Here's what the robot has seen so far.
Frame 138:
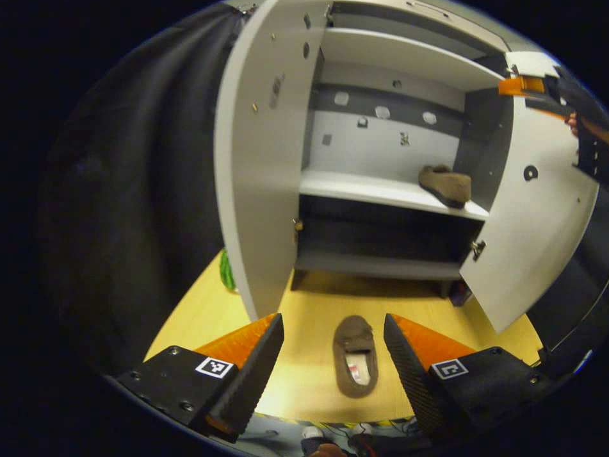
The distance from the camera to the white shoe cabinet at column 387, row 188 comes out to 43.7cm.
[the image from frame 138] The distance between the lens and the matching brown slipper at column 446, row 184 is 33.2cm.
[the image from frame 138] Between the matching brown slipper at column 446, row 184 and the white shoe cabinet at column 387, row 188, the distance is 14.0cm.
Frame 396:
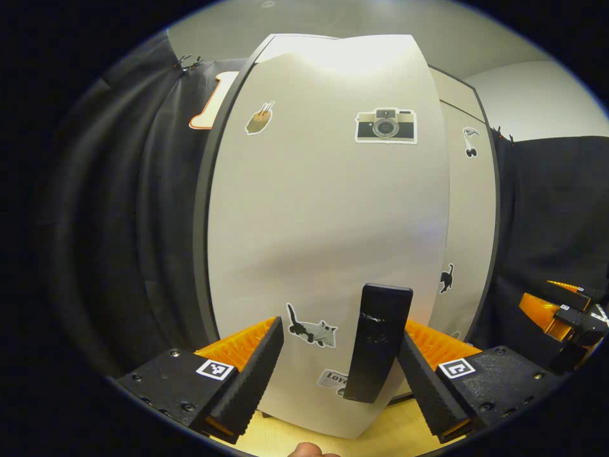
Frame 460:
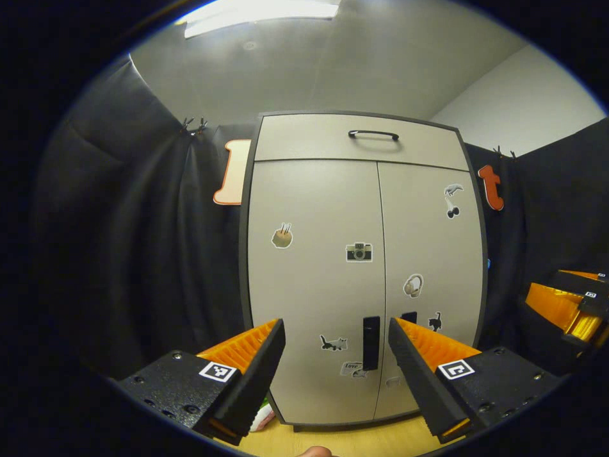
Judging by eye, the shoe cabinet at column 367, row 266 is 33.2cm from the camera.
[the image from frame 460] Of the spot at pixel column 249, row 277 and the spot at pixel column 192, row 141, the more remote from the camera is the spot at pixel column 192, row 141.
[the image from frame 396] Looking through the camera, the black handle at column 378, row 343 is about 11.1cm away.
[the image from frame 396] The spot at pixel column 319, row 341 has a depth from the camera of 14.0cm.
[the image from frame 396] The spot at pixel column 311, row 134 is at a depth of 14.5cm.
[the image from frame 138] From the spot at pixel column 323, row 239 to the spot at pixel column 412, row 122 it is 47.0cm.
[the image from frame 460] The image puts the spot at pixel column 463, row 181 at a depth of 35.6cm.
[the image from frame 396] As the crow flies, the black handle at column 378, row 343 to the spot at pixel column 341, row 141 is 16.2cm.
